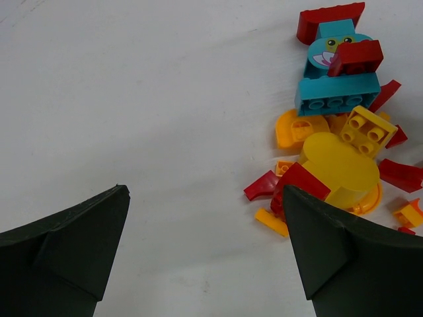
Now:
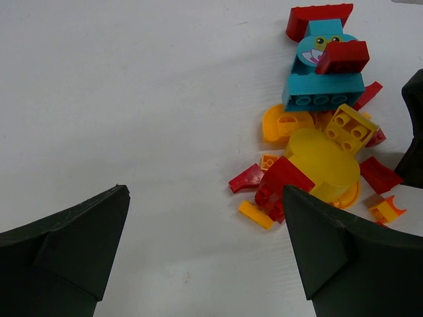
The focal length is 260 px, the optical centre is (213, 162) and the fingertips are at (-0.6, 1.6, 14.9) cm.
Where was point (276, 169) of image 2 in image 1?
[289, 175]
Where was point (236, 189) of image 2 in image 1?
[252, 197]
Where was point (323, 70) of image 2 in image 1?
[335, 73]
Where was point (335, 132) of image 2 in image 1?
[350, 135]
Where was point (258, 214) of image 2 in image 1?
[274, 222]
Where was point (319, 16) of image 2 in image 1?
[329, 17]
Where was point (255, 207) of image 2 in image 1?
[271, 215]
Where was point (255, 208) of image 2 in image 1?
[271, 215]
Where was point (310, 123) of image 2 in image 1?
[325, 126]
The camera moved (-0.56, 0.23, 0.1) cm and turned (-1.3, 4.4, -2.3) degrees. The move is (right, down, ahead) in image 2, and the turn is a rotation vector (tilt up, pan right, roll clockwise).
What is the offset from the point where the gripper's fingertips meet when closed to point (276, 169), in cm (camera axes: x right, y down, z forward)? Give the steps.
Match in image 1: (289, 175)
Lens distortion: small
With the camera's turn undone = (289, 175) rotated by (1.3, -4.4, 2.3) degrees = (267, 171)
Shift in x = 267 − 276 = -9 px, too small to triangulate
Depth by eye ≈ 19.0 cm
Right of the camera = (x − centre x) × depth / focal length = (276 − 213) × 19.0 / 260 = 4.6 cm
Down from the camera = (y − centre y) × depth / focal length = (169 − 162) × 19.0 / 260 = 0.5 cm
Offset = (right, down, depth) − fingertips = (4.6, 0.5, 19.0) − (-0.6, 1.6, 14.9) = (5.2, -1.1, 4.1) cm
Between the fingers? no
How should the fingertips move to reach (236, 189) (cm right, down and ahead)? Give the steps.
Match in image 1: (252, 197)
Lens distortion: small
With the camera's turn undone = (252, 197) rotated by (1.3, -4.4, 2.3) degrees = (230, 192)
Shift in x = 230 − 236 = -6 px, too small to triangulate
Depth by eye ≈ 23.7 cm
Right of the camera = (x − centre x) × depth / focal length = (236 − 213) × 23.7 / 260 = 2.1 cm
Down from the camera = (y − centre y) × depth / focal length = (189 − 162) × 23.7 / 260 = 2.5 cm
Offset = (right, down, depth) − fingertips = (2.1, 2.5, 23.7) − (-0.6, 1.6, 14.9) = (2.7, 0.9, 8.8) cm
Between the fingers? no
